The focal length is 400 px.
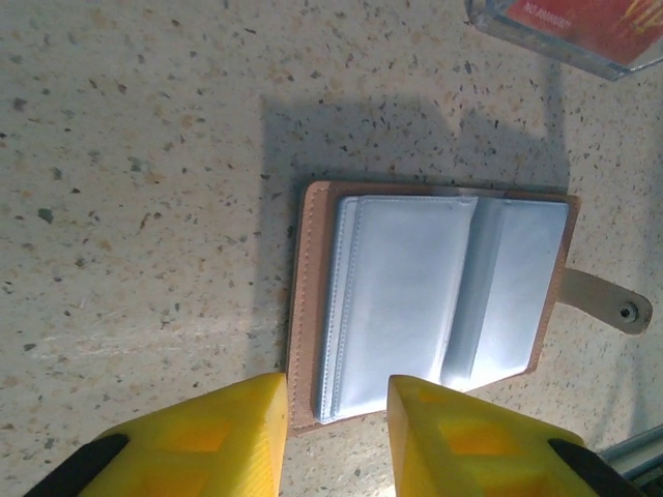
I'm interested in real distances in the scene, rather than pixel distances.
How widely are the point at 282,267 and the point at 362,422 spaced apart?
9.3 centimetres

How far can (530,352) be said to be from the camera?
22.3 cm

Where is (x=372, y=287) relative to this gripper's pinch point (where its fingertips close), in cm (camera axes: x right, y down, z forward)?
(1.5, -1.9, 6.5)

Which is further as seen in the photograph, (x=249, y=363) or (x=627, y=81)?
(x=627, y=81)

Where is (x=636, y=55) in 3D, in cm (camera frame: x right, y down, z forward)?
(14.4, -9.1, 18.8)

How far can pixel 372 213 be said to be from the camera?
0.485ft

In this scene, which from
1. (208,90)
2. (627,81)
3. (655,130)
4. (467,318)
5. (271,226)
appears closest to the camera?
(208,90)

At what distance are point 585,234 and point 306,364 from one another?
18.2 cm

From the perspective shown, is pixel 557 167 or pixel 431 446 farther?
pixel 557 167

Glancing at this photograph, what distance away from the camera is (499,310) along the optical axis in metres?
0.197

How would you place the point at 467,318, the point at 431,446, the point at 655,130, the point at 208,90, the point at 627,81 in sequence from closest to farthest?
the point at 431,446 → the point at 208,90 → the point at 467,318 → the point at 627,81 → the point at 655,130

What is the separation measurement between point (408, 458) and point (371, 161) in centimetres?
10.9

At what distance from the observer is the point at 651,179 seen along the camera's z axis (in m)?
0.247

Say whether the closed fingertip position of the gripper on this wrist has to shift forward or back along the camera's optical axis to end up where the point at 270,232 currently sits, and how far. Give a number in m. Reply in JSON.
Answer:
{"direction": "forward", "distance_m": 0.050}

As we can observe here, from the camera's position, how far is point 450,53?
15.5cm

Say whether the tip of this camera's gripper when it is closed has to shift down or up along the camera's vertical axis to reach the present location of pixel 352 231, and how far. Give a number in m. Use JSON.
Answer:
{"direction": "up", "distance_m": 0.040}

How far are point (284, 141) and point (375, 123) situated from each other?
3.6 centimetres

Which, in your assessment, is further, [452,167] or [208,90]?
[452,167]

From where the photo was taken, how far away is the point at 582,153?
0.210m

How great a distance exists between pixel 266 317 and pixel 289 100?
77 mm

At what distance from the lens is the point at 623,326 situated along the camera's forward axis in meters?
0.200

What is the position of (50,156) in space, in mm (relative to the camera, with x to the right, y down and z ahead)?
(-76, -24, 107)

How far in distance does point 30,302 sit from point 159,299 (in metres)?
0.035

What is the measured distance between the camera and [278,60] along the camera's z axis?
0.127 m

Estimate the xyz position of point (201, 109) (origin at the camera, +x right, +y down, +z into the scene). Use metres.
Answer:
(-0.039, -0.042, 0.121)

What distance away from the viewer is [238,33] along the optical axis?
0.119 meters

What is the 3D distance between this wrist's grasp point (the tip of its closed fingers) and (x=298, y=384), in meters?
0.071
